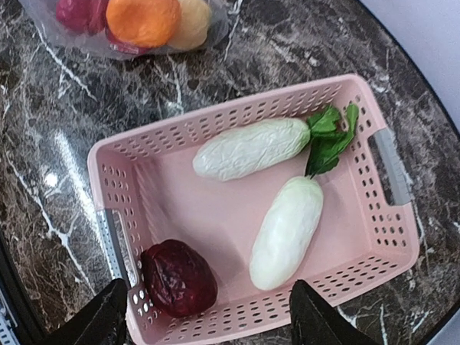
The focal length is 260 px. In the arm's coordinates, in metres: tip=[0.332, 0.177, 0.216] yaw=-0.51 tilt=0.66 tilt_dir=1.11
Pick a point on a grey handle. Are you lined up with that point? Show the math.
Grey handle: pixel (384, 138)
Where the gripper would land if lowered straight down: (217, 244)
Gap right in the picture: about 0.170 m
Gap up in the picture: about 0.099 m
Picture right, in the arm's axes = (cos(yaw), sin(yaw)) = (cos(-0.51), sin(-0.51)) = (0.873, -0.488)
Picture up, in the arm's axes = (-sin(yaw), cos(yaw)) = (0.488, 0.873)
Move = gap right * picture right + gap up * picture up = 0.170 * (0.873, -0.488) + 0.099 * (0.488, 0.873) = (0.197, 0.003) m
Target = tip + move = (0.332, 0.177) + (0.197, 0.003) = (0.529, 0.180) m
Length of the move = sqrt(0.197^2 + 0.003^2) = 0.197 m
Lined up (within 0.02 m)? 0.197 >= 0.02, so no
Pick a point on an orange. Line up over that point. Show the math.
Orange: pixel (144, 10)
Where the gripper would land if lowered straight down: (217, 244)
Gap right in the picture: about -0.069 m
Gap up in the picture: about 0.233 m
Picture right, in the arm's axes = (cos(yaw), sin(yaw)) = (cos(-0.51), sin(-0.51)) = (0.873, -0.488)
Picture up, in the arm's axes = (-sin(yaw), cos(yaw)) = (0.488, 0.873)
Move = gap right * picture right + gap up * picture up = -0.069 * (0.873, -0.488) + 0.233 * (0.488, 0.873) = (0.053, 0.237) m
Target = tip + move = (0.332, 0.177) + (0.053, 0.237) = (0.385, 0.414) m
Length of the move = sqrt(0.053^2 + 0.237^2) = 0.243 m
Lined up to begin with (within 0.02 m)? 0.243 >= 0.02, so no
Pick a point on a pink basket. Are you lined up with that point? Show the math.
Pink basket: pixel (146, 184)
Where the gripper would land if lowered straight down: (217, 244)
Gap right in the picture: about -0.084 m
Gap up in the picture: about 0.071 m
Picture right, in the arm's axes = (cos(yaw), sin(yaw)) = (cos(-0.51), sin(-0.51)) = (0.873, -0.488)
Picture up, in the arm's axes = (-sin(yaw), cos(yaw)) = (0.488, 0.873)
Move = gap right * picture right + gap up * picture up = -0.084 * (0.873, -0.488) + 0.071 * (0.488, 0.873) = (-0.039, 0.103) m
Target = tip + move = (0.332, 0.177) + (-0.039, 0.103) = (0.293, 0.280) m
Length of the move = sqrt((-0.039)^2 + 0.103^2) = 0.110 m
Lined up (within 0.02 m)? 0.110 >= 0.02, so no
